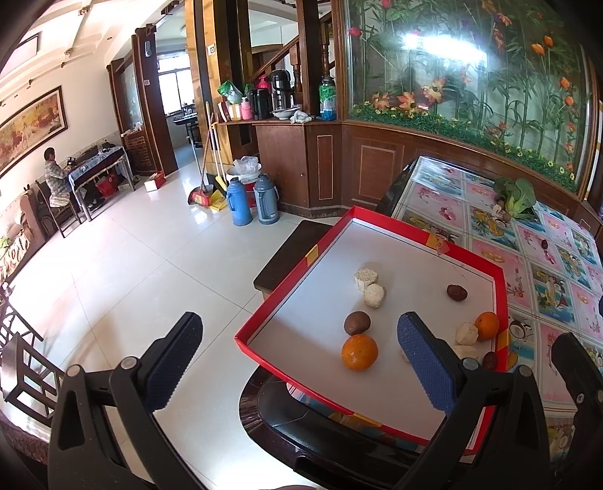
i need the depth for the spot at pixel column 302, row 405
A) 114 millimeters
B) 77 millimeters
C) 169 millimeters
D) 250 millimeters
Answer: C
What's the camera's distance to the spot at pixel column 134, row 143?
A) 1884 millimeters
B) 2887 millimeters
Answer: B
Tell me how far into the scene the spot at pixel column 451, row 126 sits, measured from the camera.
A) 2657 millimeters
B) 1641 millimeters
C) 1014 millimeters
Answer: C
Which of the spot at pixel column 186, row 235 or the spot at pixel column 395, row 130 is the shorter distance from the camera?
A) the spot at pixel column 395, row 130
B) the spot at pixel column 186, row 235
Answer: A
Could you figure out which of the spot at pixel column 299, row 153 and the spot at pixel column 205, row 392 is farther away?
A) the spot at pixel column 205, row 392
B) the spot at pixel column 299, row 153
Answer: B
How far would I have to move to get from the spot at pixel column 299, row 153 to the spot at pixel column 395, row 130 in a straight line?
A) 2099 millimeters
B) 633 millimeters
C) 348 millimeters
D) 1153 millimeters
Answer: B
